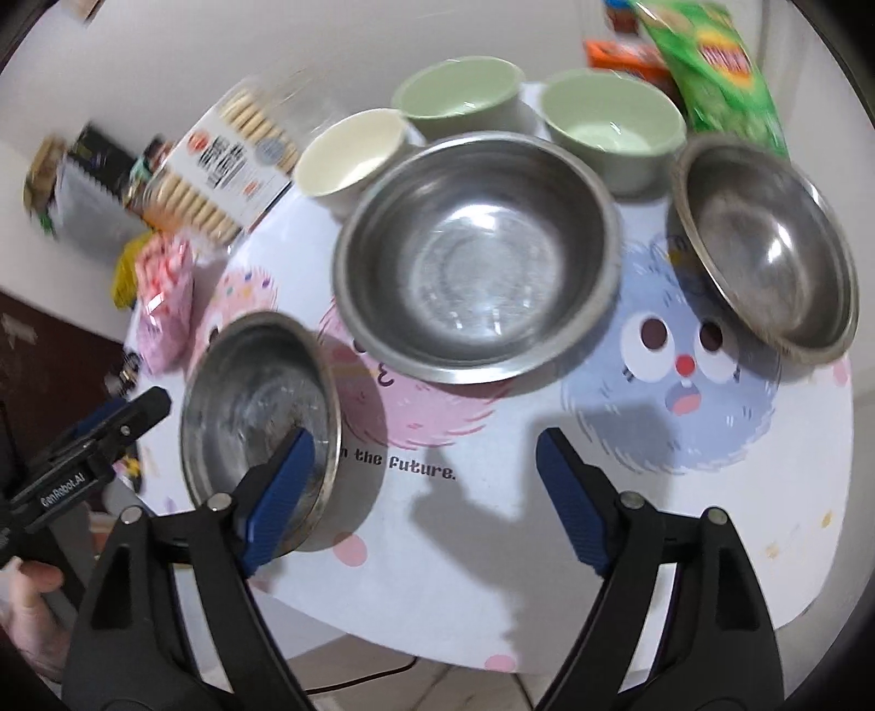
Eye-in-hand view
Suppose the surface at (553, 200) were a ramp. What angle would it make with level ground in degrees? 58
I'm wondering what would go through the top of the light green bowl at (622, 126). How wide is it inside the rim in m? 0.107
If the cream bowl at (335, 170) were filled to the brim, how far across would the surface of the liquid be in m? 0.105
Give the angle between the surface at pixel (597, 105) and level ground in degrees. 79
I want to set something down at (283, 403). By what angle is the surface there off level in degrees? 4
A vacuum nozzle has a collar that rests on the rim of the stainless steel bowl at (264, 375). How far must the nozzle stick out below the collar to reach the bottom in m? 0.050
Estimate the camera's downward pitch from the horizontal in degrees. 66
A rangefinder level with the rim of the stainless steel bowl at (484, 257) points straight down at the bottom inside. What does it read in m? 0.051
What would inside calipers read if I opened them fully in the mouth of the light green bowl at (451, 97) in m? 0.109
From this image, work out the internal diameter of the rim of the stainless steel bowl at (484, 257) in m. 0.167
